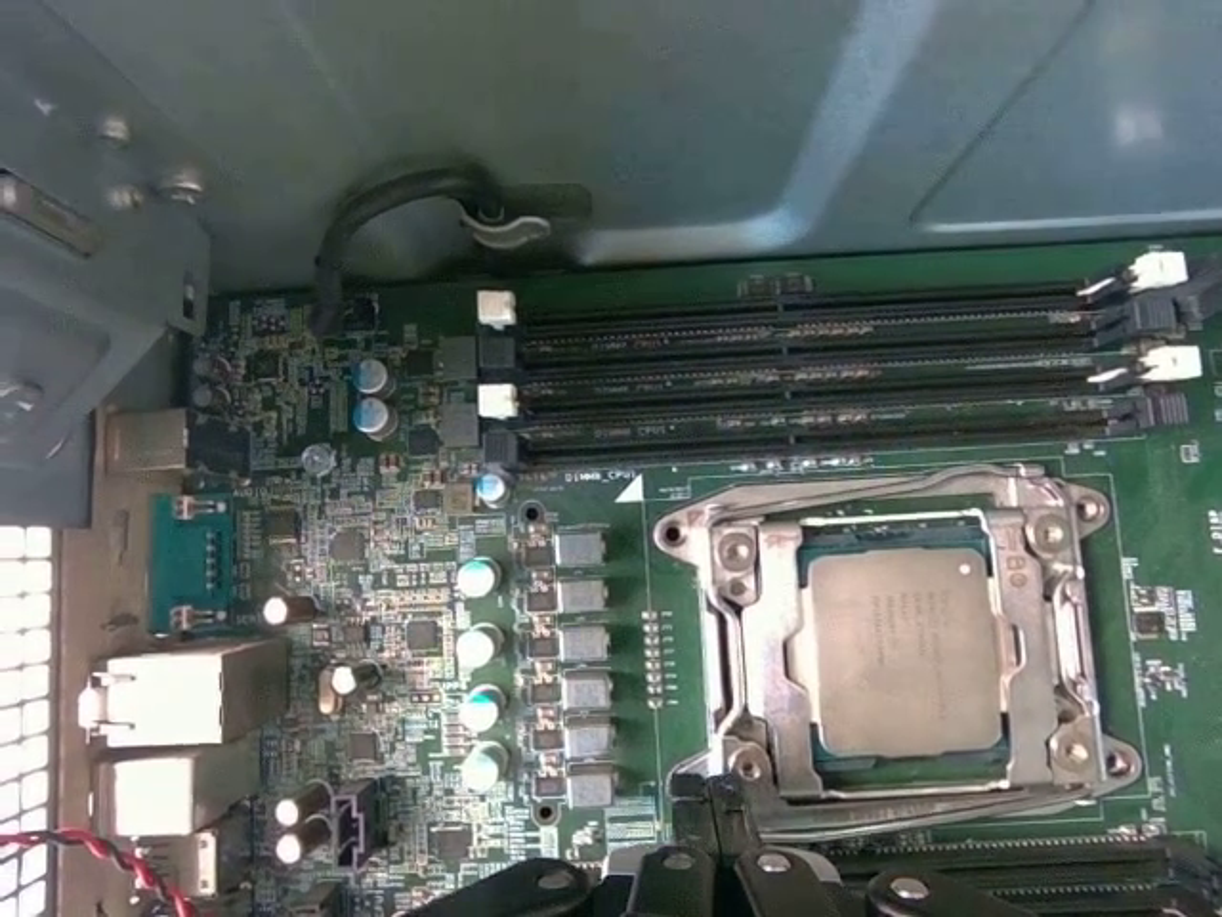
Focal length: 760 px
Query: Where would the board seen at (380, 575) land, bottom or top, once the image is given a quarter-turn counterclockwise?
Result: bottom
Query: Would the right arm have the shorter reach to the cpu, if arms stood at the photo's left and right edges?
Result: yes
